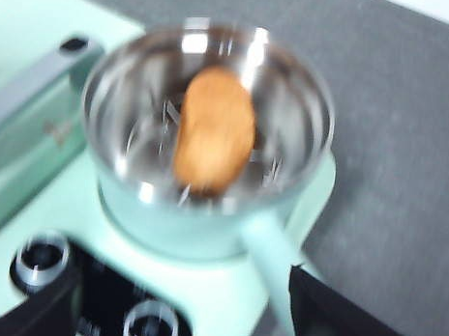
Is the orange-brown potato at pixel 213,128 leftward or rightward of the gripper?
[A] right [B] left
[A] right
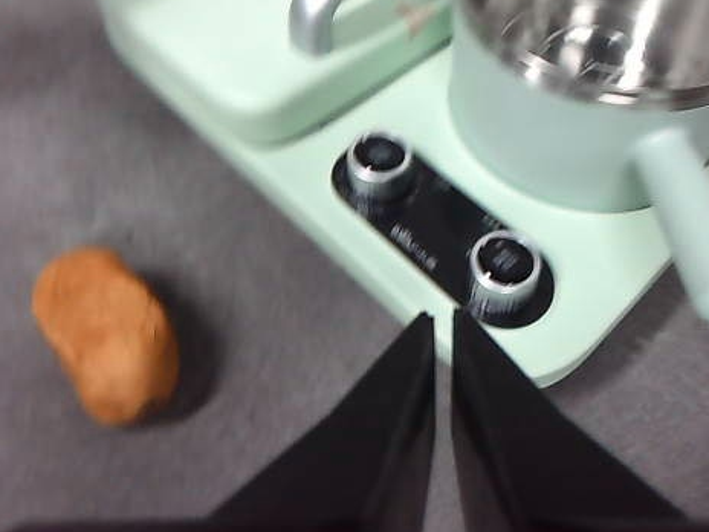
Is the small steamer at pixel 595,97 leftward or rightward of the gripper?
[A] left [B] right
[B] right
